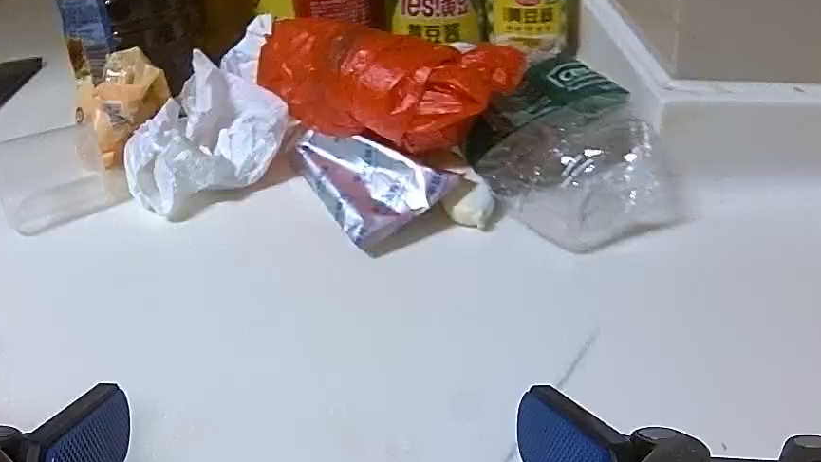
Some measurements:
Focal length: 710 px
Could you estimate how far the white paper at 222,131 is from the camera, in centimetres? About 40.0 centimetres.
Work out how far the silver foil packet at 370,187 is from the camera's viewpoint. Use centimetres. Roughly 36.3 centimetres from the viewpoint.
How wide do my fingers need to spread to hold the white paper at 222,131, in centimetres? Just about 9.4 centimetres.
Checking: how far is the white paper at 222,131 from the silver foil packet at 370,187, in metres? It's about 0.096 metres.
